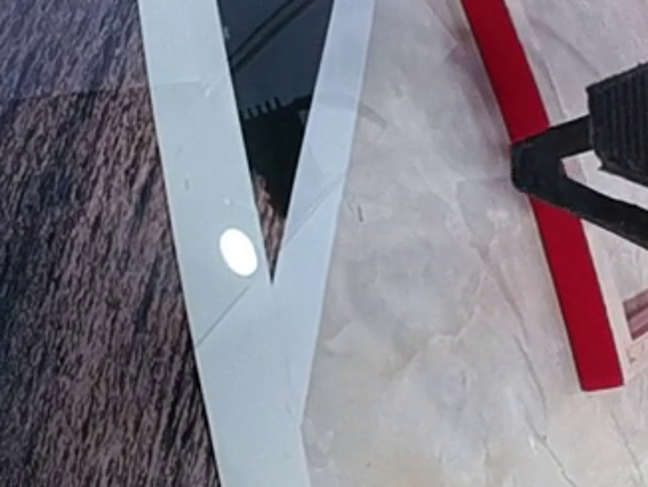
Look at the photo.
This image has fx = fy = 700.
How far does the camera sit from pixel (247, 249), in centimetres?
17.5
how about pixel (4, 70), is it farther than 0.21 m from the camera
no
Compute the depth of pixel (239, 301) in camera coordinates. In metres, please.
0.169
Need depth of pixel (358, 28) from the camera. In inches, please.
9.0
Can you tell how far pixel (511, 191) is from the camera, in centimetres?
27.1
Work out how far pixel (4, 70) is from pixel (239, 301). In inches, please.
3.1
